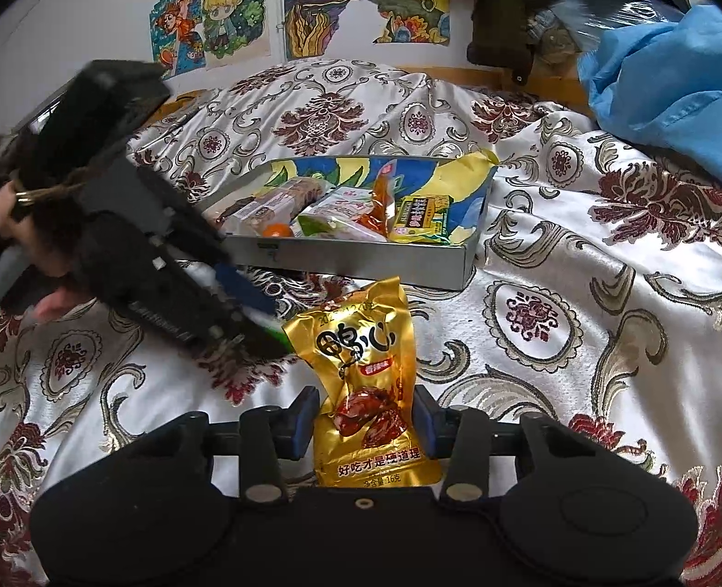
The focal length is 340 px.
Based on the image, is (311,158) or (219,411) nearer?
(219,411)

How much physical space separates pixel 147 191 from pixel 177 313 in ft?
0.275

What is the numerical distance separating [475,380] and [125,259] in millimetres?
191

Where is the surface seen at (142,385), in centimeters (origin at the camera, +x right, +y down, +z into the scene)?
(-15.7, 6.4, 20.4)

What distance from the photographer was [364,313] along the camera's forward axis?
0.146 meters

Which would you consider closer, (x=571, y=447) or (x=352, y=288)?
(x=571, y=447)

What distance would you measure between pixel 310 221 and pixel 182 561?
26.0cm

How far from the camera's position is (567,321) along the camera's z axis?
0.191m

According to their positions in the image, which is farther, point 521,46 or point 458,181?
point 521,46

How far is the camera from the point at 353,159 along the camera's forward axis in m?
0.491

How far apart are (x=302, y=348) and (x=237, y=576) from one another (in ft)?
0.349

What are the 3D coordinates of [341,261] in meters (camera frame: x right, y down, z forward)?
(-0.016, -0.025, 0.269)

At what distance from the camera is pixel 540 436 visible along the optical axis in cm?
7.3

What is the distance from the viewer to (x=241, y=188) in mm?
487

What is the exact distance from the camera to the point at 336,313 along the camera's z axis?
5.76 inches

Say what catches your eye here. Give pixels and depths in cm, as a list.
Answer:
- orange packet [379,204]: 29.2 cm
- gold foil pouch [368,386]: 13.1 cm
- patterned bedspread [566,280]: 20.4 cm
- small orange ball [277,231]: 30.2 cm
- yellow-green box [419,218]: 32.1 cm
- grey tray [360,259]: 26.0 cm

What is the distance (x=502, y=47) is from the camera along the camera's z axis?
560mm

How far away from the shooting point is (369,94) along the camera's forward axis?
58.5cm
